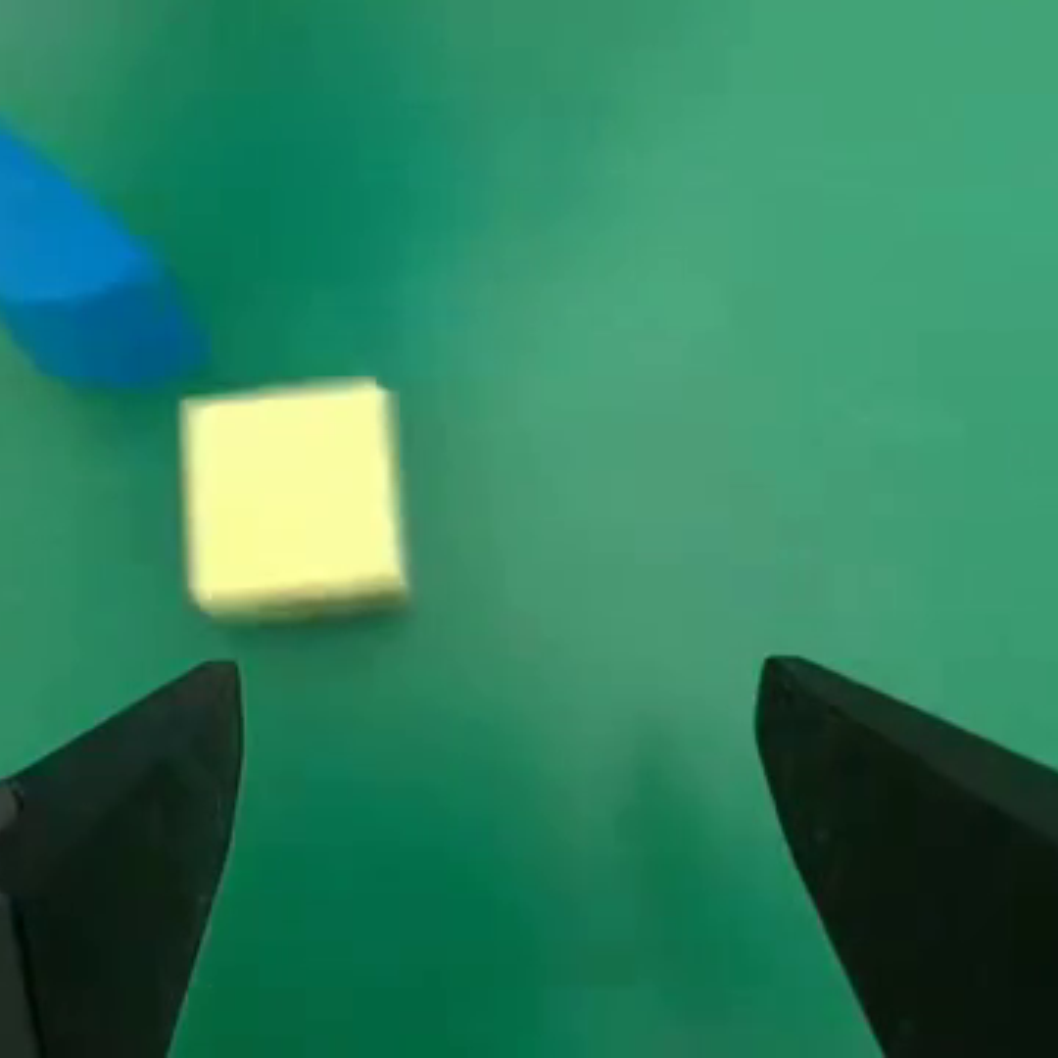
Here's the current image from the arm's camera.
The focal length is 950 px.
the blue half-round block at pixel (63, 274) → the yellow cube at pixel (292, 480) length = 4.5 centimeters
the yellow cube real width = 3.2 centimeters
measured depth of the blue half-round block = 13.7 centimeters
